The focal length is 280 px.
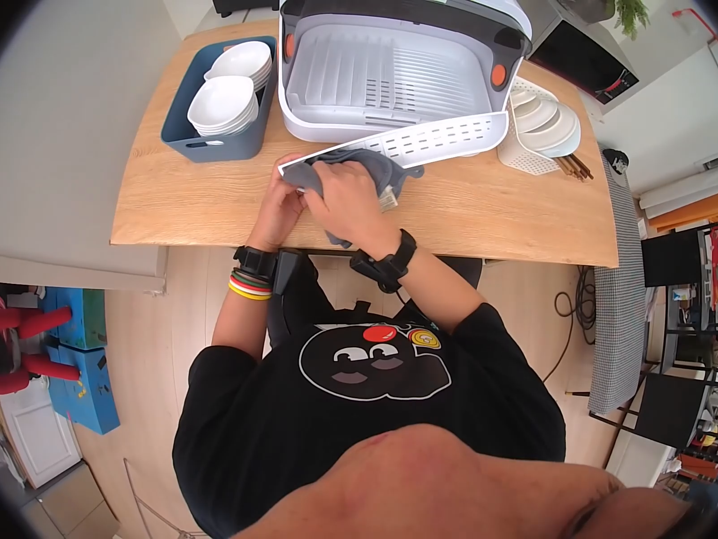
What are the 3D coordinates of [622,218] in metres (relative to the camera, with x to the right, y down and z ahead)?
(1.362, -0.266, 0.908)

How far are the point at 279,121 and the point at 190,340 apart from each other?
1.19 meters

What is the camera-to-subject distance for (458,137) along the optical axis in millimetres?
381

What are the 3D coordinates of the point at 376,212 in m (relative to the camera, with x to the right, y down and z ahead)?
(0.023, -0.073, 0.349)

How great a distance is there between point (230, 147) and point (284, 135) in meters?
0.12

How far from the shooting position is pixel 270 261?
0.39 metres

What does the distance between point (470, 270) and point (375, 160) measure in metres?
0.43

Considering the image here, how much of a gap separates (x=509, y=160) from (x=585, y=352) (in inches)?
68.02

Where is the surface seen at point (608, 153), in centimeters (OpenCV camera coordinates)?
(145.8, -68.7, 99.6)

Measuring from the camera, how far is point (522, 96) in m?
0.39

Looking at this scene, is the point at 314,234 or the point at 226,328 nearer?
the point at 226,328

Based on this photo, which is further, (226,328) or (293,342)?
(226,328)

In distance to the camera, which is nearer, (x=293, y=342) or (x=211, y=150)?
(x=293, y=342)

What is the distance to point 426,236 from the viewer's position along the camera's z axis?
17.02 inches

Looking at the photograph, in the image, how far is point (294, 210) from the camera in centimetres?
40.5

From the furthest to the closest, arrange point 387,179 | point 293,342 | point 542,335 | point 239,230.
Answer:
point 542,335 → point 239,230 → point 387,179 → point 293,342

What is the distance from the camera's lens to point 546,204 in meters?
0.47

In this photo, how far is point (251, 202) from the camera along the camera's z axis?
1.362 ft

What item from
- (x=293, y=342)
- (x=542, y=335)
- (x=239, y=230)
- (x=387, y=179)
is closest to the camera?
(x=293, y=342)

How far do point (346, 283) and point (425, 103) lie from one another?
88.3 centimetres

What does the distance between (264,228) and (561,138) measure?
521 millimetres

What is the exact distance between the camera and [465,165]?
457mm

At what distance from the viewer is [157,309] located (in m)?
1.15
